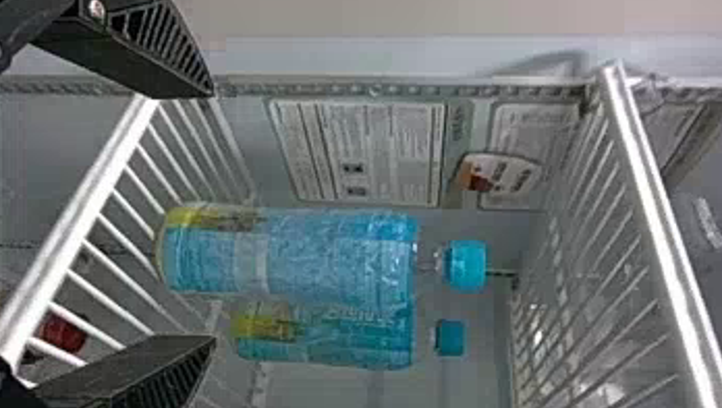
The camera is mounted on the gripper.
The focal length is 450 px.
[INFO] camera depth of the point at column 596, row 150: 28.6 centimetres
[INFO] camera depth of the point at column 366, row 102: 34.8 centimetres
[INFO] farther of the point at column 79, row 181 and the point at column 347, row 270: the point at column 79, row 181
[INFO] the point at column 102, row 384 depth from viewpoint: 12.8 centimetres
